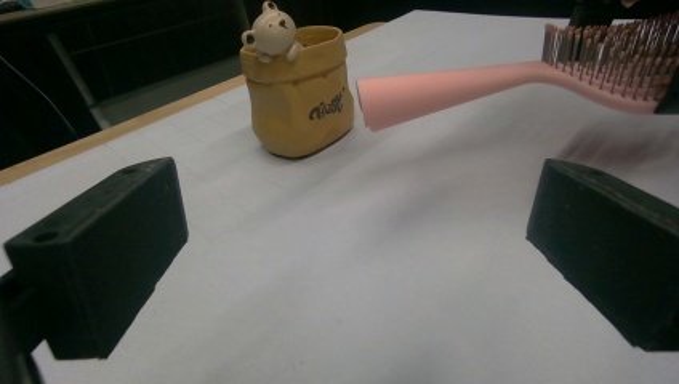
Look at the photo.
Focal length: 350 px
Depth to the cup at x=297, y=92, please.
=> Around 24.0cm.
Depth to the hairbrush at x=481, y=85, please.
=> Around 19.0cm.
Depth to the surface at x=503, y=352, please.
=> Around 13.5cm.
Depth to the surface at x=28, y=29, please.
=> Around 87.9cm.
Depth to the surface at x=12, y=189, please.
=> Around 29.4cm.
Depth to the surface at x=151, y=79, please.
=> Around 154.2cm.
